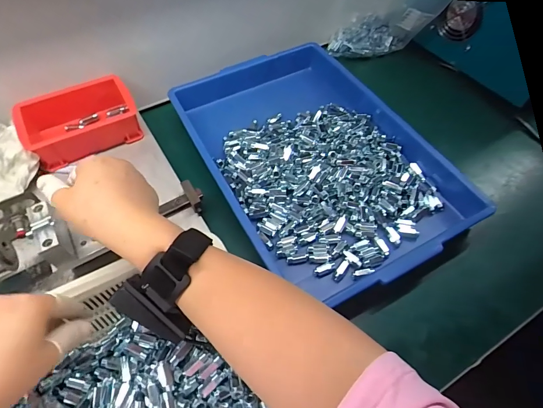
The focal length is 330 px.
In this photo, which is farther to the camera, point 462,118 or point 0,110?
point 462,118

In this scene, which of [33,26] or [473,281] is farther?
[473,281]

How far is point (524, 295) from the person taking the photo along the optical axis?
15.52 inches

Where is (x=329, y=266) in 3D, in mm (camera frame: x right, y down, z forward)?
(71, 77, 410)

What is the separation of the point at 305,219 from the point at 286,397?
238 mm

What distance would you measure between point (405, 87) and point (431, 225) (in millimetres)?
355

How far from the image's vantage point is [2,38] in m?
0.419

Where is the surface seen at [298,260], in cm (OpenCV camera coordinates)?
(3.3, 7.0, 41.3)

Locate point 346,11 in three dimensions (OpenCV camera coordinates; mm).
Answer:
(151, -389, 677)

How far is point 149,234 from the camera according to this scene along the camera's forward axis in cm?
26.5

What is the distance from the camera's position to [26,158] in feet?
1.441

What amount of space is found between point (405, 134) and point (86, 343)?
49.4 centimetres

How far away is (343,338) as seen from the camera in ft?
0.840

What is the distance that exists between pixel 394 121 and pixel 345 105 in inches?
4.15

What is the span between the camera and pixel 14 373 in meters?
0.221

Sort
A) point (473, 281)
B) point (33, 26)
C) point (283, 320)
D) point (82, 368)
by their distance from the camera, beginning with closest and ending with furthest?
point (283, 320), point (82, 368), point (33, 26), point (473, 281)

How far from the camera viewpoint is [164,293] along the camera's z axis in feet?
0.846

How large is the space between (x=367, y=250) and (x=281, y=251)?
0.107m

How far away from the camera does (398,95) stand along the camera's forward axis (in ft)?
2.193

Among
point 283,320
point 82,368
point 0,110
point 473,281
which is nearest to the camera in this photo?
point 283,320

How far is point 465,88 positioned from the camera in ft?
1.968

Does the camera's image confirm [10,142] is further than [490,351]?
Yes

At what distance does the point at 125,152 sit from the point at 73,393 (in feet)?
1.021
